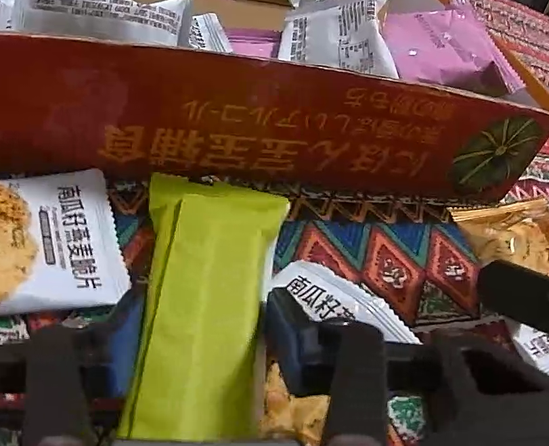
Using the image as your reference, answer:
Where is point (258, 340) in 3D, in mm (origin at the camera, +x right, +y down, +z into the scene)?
(-4, 34, 145)

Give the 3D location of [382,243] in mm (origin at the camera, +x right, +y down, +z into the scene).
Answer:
(51, 10, 238)

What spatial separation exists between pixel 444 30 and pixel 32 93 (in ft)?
0.666

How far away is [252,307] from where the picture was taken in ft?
0.498

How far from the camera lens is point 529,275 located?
0.165m

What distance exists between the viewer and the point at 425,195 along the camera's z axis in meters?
0.270

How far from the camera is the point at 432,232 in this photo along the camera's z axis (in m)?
0.255

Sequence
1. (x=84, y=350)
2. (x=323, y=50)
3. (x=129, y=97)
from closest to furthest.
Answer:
(x=84, y=350) < (x=129, y=97) < (x=323, y=50)

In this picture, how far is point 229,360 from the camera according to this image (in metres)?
0.137

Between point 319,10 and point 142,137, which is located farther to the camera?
point 319,10

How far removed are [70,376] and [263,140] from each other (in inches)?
5.81

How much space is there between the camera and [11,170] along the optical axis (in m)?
0.190

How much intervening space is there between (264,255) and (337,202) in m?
0.085

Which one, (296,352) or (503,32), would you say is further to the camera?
(503,32)

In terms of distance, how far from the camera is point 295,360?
0.110 m

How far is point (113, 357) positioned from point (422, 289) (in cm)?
16.2

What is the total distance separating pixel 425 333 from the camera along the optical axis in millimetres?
208

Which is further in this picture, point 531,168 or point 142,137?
point 531,168

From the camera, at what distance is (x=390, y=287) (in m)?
0.221

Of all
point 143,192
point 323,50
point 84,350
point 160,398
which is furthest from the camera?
point 323,50

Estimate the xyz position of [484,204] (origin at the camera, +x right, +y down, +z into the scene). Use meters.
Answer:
(0.129, -0.009, 0.291)

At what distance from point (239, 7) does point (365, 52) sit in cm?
18.6

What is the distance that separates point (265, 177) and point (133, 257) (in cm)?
7.3
